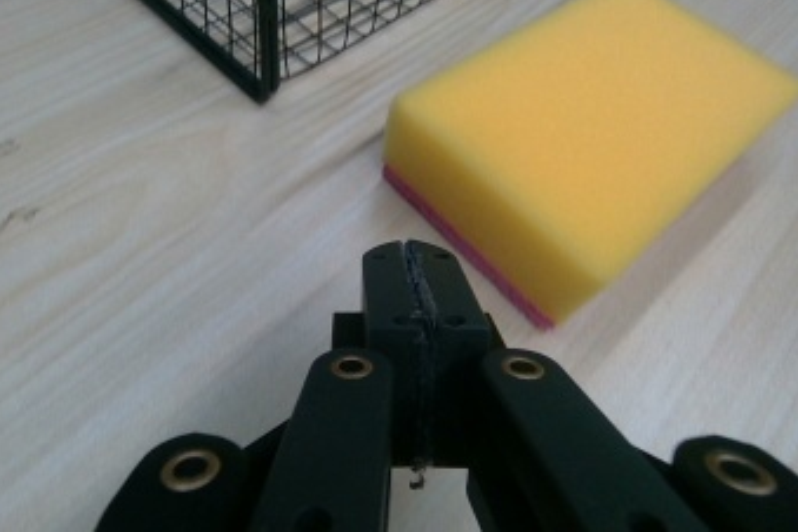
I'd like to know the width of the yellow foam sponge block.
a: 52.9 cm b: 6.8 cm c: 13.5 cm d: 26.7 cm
b
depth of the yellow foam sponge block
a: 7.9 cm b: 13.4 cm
b
